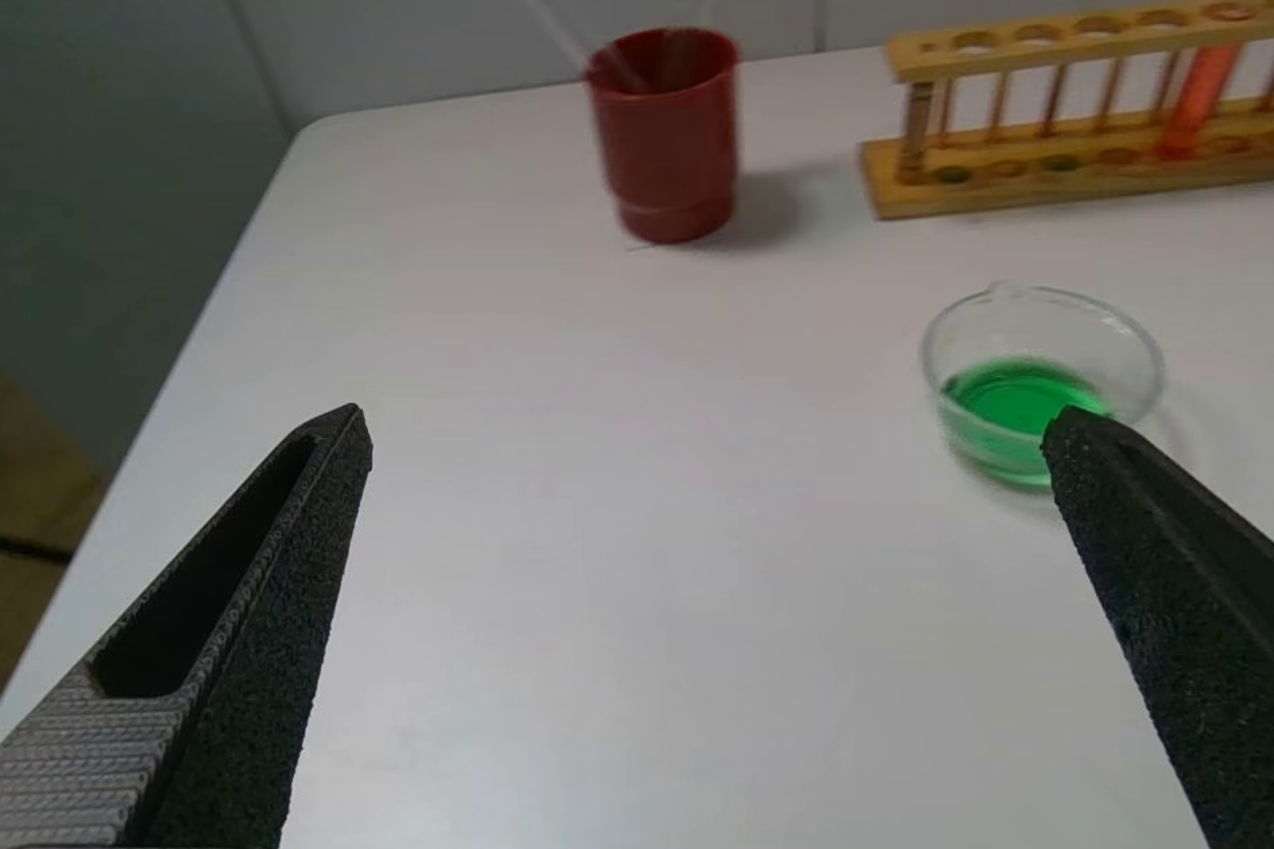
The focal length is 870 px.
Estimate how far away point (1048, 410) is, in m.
0.37
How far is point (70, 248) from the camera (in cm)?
78.2
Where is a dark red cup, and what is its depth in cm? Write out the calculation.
Pixel: (659, 187)
Endpoints: (599, 135), (735, 135)
Span in the image = 735 − 599 = 136 px
Physical span ≈ 7.1 cm
Depth = focal length × physical span ÷ span in the image = 870 × 7.1 ÷ 136 = 45.4 cm
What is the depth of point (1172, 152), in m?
0.47
